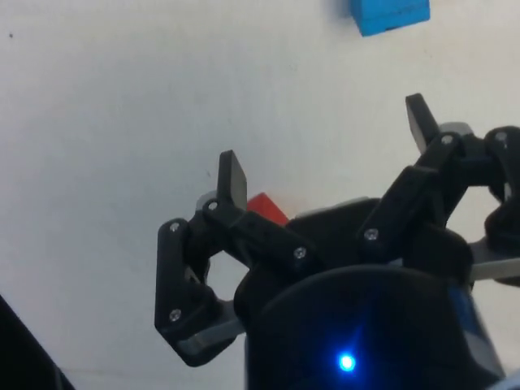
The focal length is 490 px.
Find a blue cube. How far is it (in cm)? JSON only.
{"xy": [376, 16], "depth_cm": 35.7}
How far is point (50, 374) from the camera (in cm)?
70.9
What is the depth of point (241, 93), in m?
0.446
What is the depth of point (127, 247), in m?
0.562
